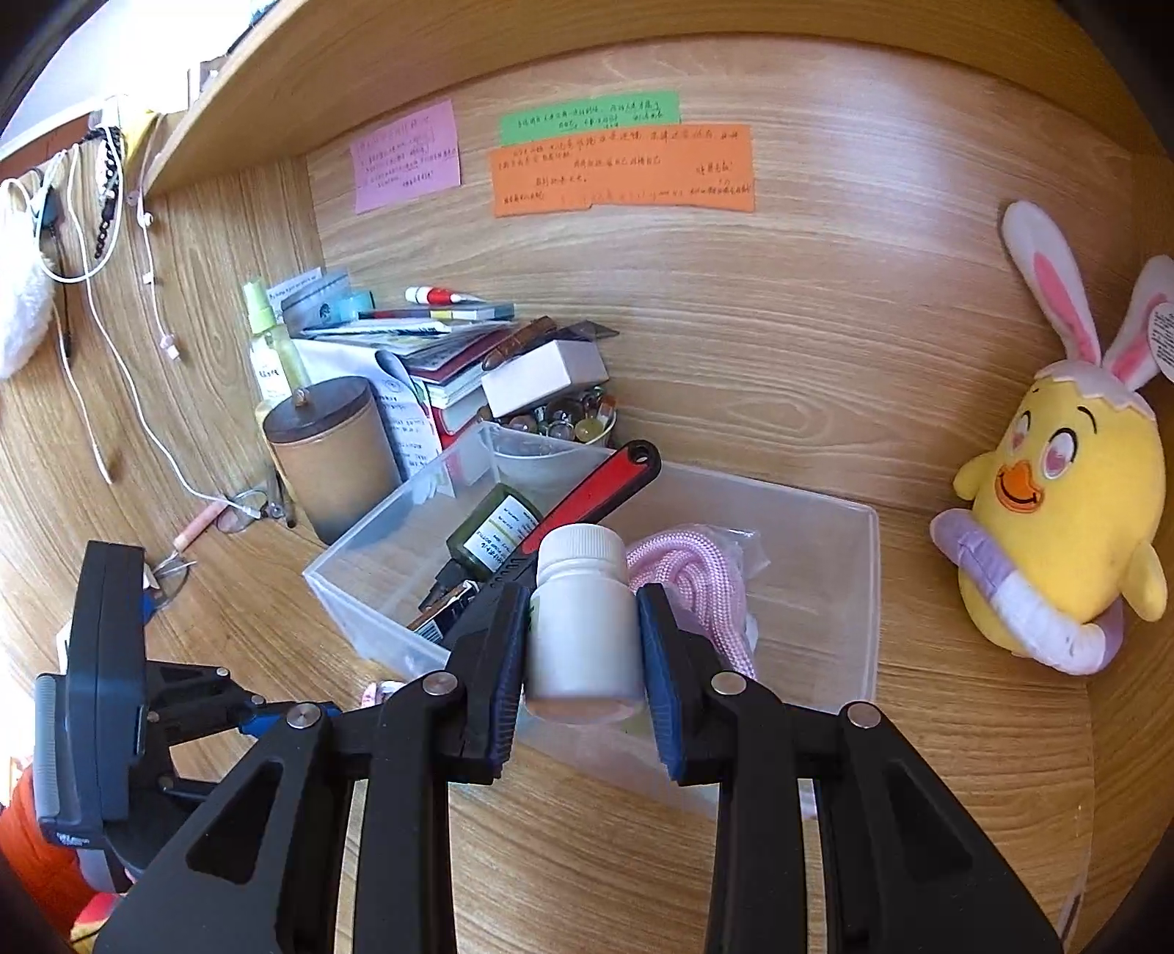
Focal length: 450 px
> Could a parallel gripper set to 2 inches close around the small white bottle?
yes
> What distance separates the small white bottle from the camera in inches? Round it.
about 4 inches
